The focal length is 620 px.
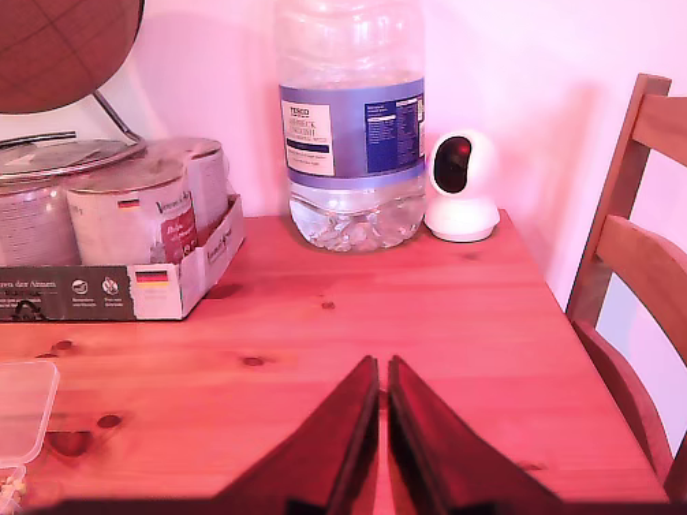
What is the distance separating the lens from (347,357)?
44.7cm

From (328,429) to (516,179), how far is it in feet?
2.168

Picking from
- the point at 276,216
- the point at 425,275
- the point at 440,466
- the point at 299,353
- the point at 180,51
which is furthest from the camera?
the point at 276,216

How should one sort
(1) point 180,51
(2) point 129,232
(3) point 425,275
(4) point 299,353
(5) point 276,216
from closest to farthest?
(4) point 299,353 < (2) point 129,232 < (3) point 425,275 < (1) point 180,51 < (5) point 276,216

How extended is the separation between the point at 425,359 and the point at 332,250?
0.215 meters

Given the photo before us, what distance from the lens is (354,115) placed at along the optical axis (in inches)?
22.76

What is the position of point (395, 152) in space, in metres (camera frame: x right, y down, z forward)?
(0.051, -0.104, 0.606)

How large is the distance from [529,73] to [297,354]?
0.414 m

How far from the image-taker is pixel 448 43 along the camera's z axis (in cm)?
64.8

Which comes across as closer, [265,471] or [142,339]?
[265,471]

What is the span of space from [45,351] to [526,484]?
1.458 feet

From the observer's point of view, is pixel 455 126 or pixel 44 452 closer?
pixel 44 452

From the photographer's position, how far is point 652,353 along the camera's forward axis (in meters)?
0.791

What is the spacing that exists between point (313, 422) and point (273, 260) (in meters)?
0.511

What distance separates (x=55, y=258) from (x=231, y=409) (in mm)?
224

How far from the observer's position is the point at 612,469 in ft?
1.121

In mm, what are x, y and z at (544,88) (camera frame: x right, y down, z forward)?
(220, -186, 667)

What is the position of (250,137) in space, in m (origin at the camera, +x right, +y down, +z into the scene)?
(-0.107, -0.139, 0.715)

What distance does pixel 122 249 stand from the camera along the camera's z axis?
50.0 cm

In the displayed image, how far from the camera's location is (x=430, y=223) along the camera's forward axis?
2.246ft

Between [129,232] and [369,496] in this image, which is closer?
[369,496]

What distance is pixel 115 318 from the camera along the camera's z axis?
501 millimetres

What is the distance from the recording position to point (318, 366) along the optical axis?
1.431 feet
